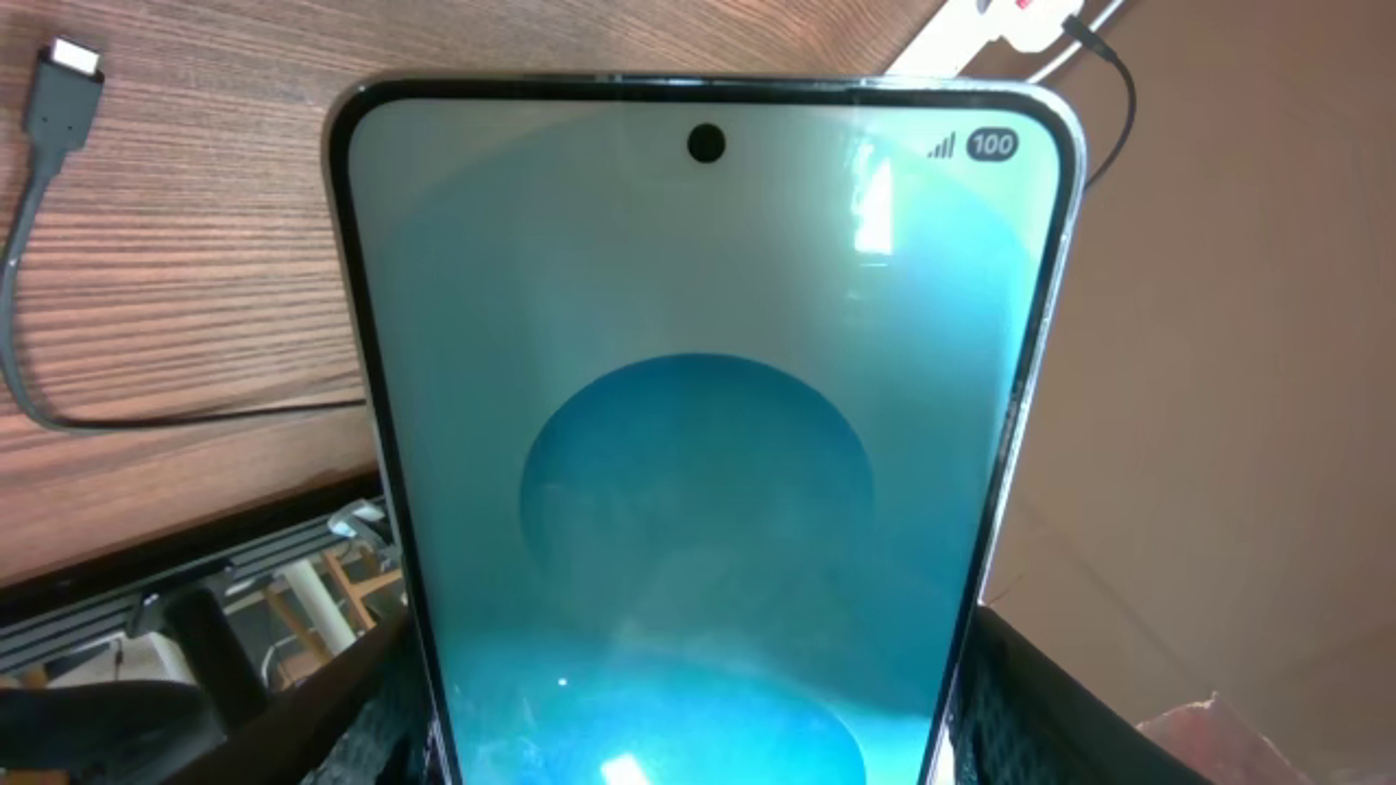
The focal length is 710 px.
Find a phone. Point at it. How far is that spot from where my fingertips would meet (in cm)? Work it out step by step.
Where the fingertips would meet: pixel (692, 645), depth ≈ 9.5 cm
Phone: pixel (705, 280), depth ≈ 7.0 cm
Ahead = object depth - fingertip depth = 7.0 - 9.5 = -2.5 cm
Right of the fingertips ≈ 0.2 cm
Down from the fingertips ≈ -4.5 cm
Total distance = sqrt(ahead^2 + right^2 + down^2) = sqrt((-2.5)^2 + 0.2^2 + (-4.5)^2) = 5.2 cm
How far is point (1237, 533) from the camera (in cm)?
77.5
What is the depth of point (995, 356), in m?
0.07
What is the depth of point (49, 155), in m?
0.18
